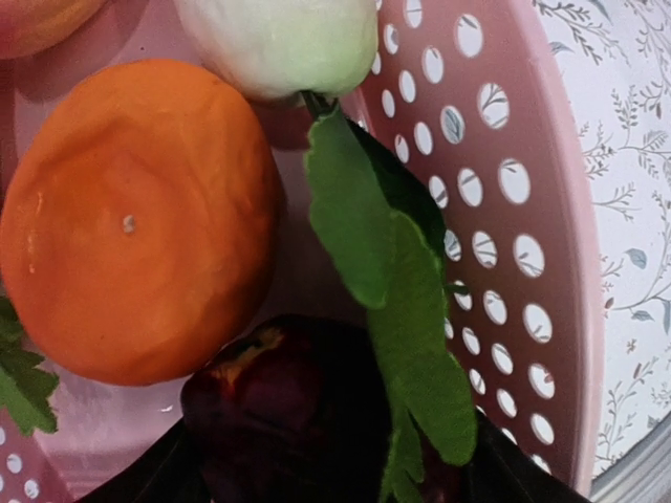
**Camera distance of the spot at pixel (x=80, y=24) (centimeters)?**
9.3 cm

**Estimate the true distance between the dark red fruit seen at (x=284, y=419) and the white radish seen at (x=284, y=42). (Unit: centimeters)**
8.2 cm

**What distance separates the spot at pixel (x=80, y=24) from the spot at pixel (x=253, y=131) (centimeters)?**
9.5 cm

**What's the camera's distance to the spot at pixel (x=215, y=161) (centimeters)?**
7.3 cm

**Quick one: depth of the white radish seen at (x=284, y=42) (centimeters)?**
7.2 cm

